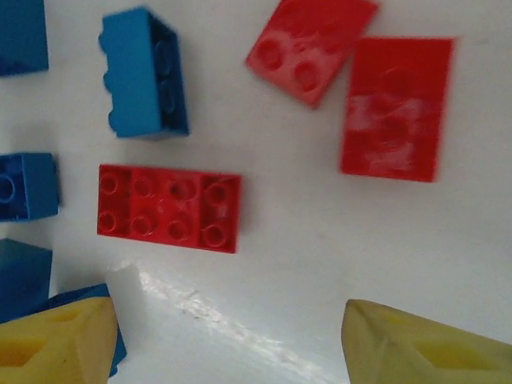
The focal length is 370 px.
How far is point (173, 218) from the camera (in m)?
0.15
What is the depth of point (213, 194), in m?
0.15
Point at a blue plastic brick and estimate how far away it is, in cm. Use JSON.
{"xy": [142, 79], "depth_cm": 14.1}
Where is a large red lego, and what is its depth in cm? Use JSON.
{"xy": [319, 19], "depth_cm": 13.5}
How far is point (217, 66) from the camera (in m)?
0.17
